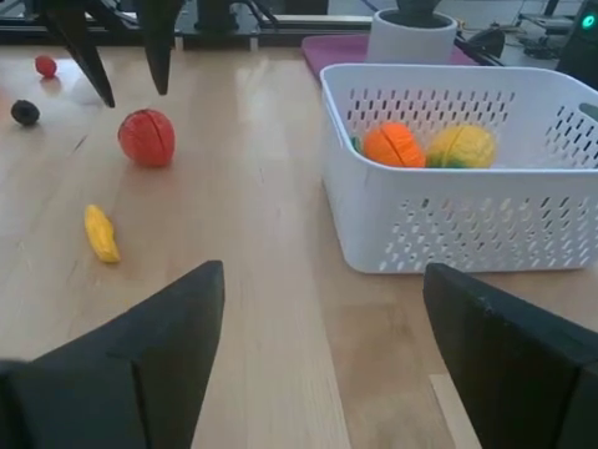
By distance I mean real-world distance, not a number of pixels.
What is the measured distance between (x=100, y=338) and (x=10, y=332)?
0.202 metres

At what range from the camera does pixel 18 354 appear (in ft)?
0.668

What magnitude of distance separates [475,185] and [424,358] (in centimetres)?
9.7

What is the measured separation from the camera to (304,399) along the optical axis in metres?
0.199

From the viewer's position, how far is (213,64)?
552 millimetres

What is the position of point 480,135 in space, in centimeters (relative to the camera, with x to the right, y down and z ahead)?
(14.1, -7.0, 31.8)

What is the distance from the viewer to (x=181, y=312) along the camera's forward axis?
0.250ft

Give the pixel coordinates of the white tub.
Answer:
[485,162]

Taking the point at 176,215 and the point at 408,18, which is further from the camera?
the point at 408,18

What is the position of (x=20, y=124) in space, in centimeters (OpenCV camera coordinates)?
(-28.2, -10.2, 39.2)

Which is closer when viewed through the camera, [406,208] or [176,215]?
[406,208]

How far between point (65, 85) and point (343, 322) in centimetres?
44.7

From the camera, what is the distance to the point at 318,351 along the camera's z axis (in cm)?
22.1

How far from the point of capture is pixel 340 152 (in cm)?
24.7

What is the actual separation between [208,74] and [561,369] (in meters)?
0.532

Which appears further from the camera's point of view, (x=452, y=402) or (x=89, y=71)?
(x=89, y=71)

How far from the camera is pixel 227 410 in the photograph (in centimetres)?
19.1

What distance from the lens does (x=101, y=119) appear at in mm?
410
